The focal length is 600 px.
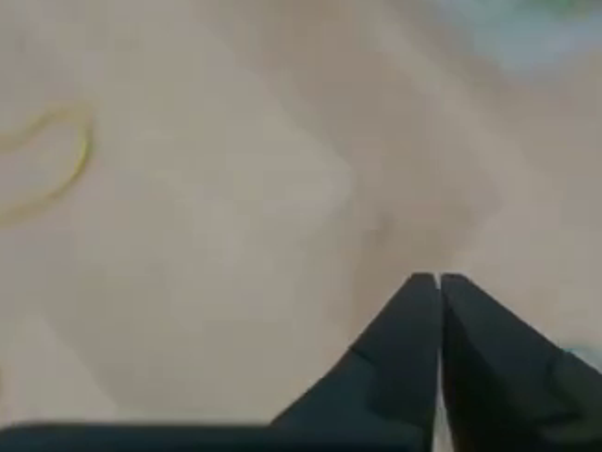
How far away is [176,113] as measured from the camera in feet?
0.888

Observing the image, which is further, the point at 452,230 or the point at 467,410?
the point at 452,230

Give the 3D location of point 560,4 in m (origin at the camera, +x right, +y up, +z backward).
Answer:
(0.111, 0.095, -0.243)

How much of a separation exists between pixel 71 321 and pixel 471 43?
0.210 metres

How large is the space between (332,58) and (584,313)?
6.02 inches

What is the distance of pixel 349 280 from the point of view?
0.256 metres

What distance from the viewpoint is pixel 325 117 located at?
26.0cm

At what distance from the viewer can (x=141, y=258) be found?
0.271 metres

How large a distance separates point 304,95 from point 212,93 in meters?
0.041

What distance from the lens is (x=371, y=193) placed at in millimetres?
256

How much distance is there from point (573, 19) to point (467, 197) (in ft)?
0.293

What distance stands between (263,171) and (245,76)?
42 millimetres

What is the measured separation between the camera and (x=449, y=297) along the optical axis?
0.099 meters

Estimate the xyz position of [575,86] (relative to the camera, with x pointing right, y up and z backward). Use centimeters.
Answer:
(11.7, 6.0, -24.2)

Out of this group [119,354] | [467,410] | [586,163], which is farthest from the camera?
[119,354]

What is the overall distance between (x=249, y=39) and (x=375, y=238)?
103mm

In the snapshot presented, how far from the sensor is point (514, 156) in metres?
0.246

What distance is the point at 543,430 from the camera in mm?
59

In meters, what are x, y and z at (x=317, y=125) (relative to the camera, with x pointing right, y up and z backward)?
(0.008, 0.044, -0.260)

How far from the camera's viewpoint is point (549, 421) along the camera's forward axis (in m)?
0.059

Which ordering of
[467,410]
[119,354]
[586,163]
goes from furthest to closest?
[119,354] → [586,163] → [467,410]
